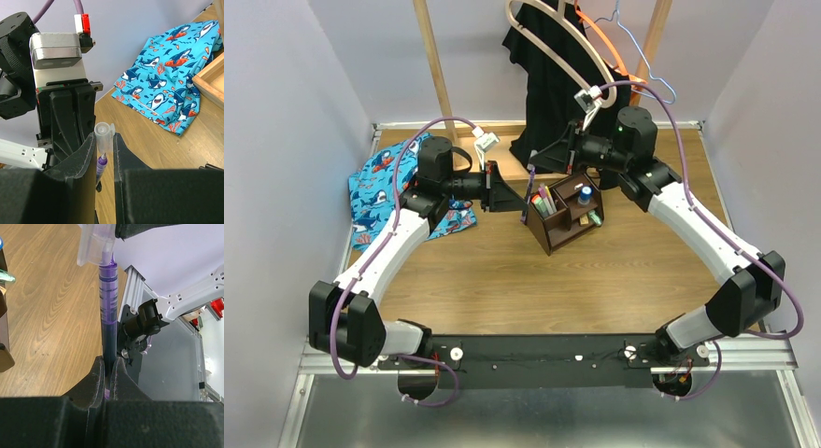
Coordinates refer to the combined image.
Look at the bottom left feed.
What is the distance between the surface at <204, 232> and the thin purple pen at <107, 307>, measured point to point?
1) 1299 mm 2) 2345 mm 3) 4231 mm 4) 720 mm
4)
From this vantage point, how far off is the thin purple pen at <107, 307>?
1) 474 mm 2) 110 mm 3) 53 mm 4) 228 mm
2)
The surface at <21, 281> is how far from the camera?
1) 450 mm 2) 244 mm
1)
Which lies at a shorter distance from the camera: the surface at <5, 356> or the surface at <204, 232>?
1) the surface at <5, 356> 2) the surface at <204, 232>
1)
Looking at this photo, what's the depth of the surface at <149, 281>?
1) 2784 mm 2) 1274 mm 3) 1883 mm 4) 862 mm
4)
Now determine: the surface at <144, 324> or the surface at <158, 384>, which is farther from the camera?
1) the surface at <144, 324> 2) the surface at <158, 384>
2)
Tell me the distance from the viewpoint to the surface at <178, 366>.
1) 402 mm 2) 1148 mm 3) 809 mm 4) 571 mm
3)
